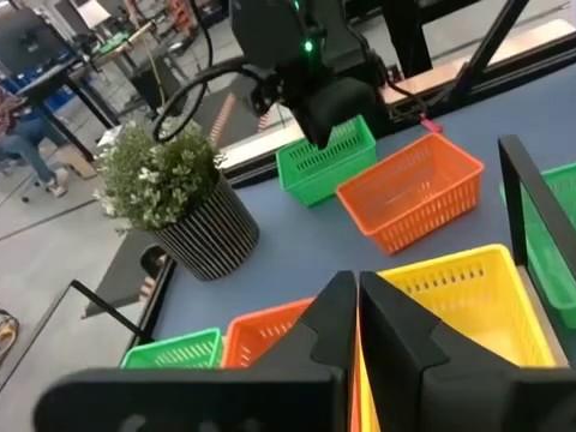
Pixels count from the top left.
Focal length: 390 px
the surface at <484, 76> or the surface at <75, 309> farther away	The surface at <75, 309>.
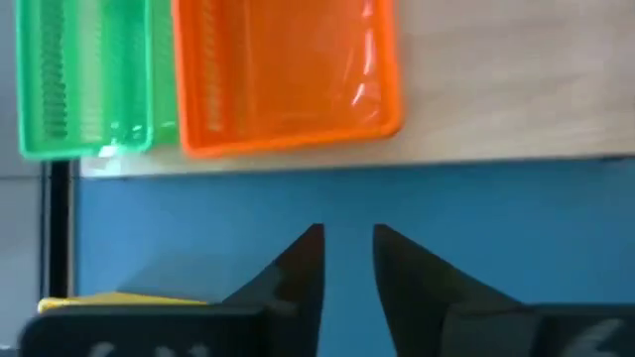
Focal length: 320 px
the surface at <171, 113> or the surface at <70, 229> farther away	The surface at <70, 229>.
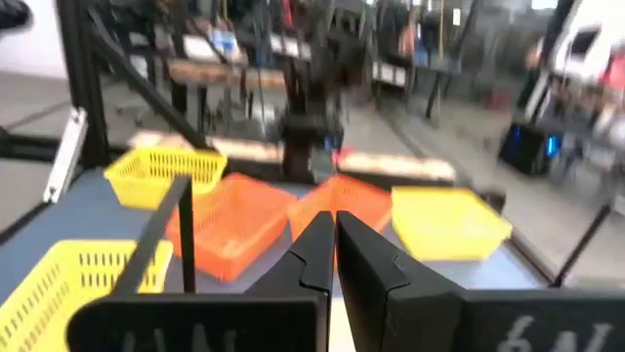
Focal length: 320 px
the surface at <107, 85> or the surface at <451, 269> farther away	The surface at <107, 85>.
